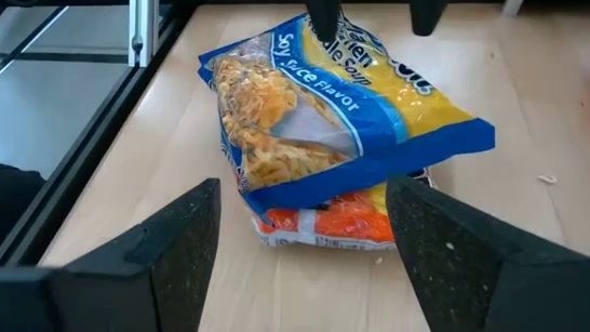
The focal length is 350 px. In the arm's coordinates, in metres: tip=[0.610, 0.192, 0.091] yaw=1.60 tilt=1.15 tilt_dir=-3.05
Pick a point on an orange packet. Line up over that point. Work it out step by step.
Orange packet: pixel (333, 226)
Spot straight below the gripper: (315, 299)
Error right in the picture ~ 0.011 m
Error up in the picture ~ 0.017 m
Picture right, in the arm's axes = (cos(yaw), sin(yaw)) = (cos(1.60), sin(1.60)) = (-0.029, 1.000)
Picture up, in the arm's axes = (-sin(yaw), cos(yaw)) = (-1.000, -0.029)
Move = error right * picture right + error up * picture up = 0.011 * (-0.029, 1.000) + 0.017 * (-1.000, -0.029) = (-0.017, 0.011) m
Goal = tip + move = (0.610, 0.192) + (-0.017, 0.011) = (0.593, 0.203) m
Distance to move = sqrt((-0.017)**2 + 0.011**2) = 0.02025 m
Lined up already (within 0.02 m)? 0.02025 >= 0.02, so no
